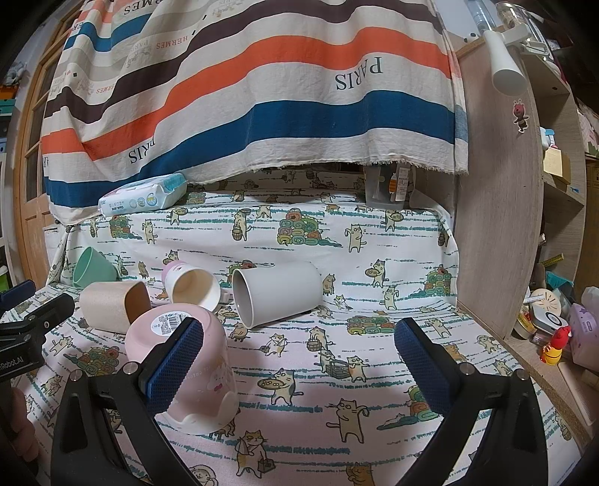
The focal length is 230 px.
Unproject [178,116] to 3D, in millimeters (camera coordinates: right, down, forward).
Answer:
(-257, -288, 375)

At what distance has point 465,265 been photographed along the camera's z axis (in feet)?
1.120

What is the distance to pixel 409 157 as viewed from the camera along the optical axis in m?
0.292

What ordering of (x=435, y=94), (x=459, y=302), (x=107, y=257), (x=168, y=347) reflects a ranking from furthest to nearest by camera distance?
(x=107, y=257) > (x=459, y=302) > (x=435, y=94) > (x=168, y=347)

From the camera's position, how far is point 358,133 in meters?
0.350

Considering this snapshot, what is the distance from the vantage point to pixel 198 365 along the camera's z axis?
120 millimetres

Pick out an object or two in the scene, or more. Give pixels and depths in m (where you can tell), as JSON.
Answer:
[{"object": "beige cup", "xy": [112, 305], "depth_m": 0.222}, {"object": "pink mug", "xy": [209, 364], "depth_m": 0.126}, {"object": "green cup", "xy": [92, 265]}, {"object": "white-and-pink cup", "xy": [191, 284], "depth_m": 0.341}, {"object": "grey cup", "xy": [277, 295], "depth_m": 0.281}]

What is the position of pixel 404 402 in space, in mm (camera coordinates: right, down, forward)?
(103, 146, 173)

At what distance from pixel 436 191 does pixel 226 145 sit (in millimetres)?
439

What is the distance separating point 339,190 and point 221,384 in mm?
442

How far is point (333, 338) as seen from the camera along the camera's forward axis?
0.286 meters

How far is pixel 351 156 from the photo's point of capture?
37.9 centimetres

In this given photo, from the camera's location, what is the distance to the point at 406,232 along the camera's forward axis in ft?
1.284

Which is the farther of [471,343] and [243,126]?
[243,126]

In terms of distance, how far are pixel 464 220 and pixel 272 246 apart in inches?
14.11

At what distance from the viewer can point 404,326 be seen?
3.87 inches

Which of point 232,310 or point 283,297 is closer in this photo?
point 283,297

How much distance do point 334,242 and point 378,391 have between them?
0.259 meters
